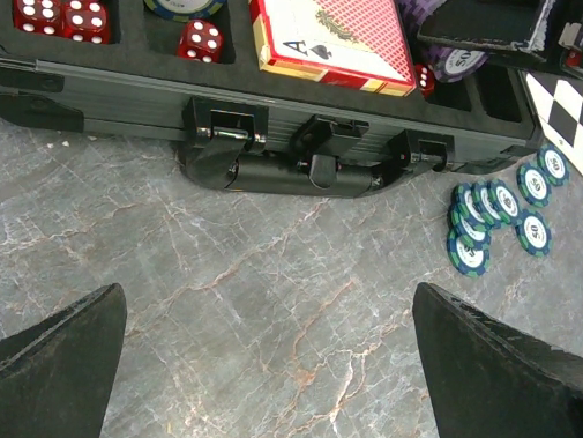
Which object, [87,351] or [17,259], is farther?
[17,259]

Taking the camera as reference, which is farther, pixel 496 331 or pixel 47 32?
pixel 47 32

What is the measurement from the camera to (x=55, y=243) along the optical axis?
0.229 meters

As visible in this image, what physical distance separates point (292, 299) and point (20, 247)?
0.464 ft

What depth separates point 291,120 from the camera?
24.6 cm

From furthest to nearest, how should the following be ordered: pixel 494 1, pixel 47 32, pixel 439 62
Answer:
pixel 439 62
pixel 494 1
pixel 47 32

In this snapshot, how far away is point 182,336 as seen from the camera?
0.805 feet

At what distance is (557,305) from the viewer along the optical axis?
1.301 feet

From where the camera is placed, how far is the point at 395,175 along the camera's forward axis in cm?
29.4

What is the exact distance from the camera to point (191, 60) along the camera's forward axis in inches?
8.57

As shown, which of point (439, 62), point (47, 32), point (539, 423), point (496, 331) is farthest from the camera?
point (439, 62)

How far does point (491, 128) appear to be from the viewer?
1.011 ft

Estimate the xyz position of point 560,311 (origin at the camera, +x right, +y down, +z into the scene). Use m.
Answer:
(0.212, 0.073, 0.397)

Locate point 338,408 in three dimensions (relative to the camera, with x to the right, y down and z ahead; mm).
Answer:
(26, 106, 276)

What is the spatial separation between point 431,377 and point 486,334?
0.035 m

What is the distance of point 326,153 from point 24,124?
0.466 feet

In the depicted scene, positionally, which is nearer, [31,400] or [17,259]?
[31,400]

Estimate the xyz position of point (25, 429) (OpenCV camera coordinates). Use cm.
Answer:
(-4.8, 3.8, 8.7)

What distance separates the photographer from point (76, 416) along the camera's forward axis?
109mm

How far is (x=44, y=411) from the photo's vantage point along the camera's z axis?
93 mm

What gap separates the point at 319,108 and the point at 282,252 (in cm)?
8.7

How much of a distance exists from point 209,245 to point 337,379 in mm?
105

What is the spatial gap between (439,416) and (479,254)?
10.16 inches
